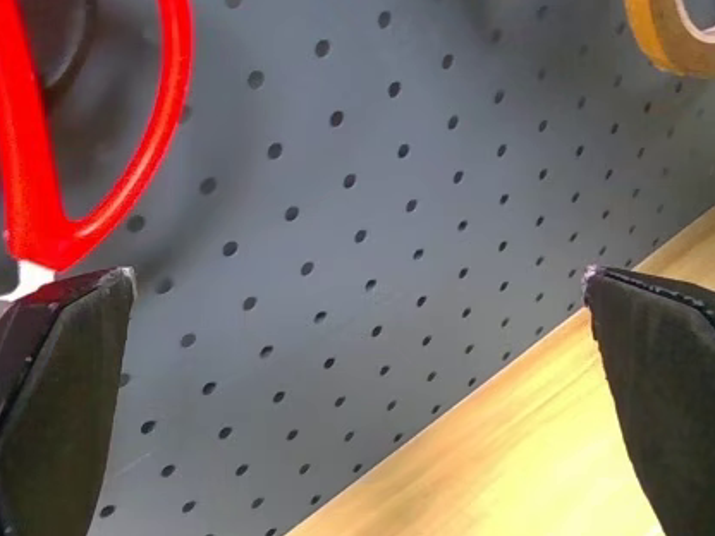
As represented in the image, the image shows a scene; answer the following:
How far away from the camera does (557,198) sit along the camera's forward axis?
1.004 feet

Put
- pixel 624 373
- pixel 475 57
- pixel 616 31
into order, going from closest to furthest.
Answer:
pixel 624 373 → pixel 475 57 → pixel 616 31

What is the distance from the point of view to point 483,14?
229 millimetres

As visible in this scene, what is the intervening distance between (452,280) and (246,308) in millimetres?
97

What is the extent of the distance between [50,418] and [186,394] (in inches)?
6.30

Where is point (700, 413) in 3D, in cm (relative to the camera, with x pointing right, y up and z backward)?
(4.0, -1.7, -8.3)

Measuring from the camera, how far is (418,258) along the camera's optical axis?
267 millimetres

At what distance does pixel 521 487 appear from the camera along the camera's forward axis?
29.3cm

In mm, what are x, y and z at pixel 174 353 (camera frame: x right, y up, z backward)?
(-59, -27, -216)

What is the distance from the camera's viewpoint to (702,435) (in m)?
0.083

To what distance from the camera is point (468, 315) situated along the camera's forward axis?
0.999 ft

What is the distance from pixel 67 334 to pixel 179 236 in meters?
0.122

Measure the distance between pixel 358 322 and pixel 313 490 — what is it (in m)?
0.081

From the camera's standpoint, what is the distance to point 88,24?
0.149 metres

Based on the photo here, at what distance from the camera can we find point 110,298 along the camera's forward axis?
0.310 feet

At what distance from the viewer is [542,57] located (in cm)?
25.7

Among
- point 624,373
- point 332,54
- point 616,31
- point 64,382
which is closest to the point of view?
point 64,382

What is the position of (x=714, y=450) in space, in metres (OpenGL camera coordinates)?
(0.040, -0.021, -0.081)

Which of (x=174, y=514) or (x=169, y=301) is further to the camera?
(x=174, y=514)

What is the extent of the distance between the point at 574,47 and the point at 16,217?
0.711 ft

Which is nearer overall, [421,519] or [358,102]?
[358,102]

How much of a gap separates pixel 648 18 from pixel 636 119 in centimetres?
7.3

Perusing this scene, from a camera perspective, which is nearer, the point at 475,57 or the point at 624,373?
the point at 624,373
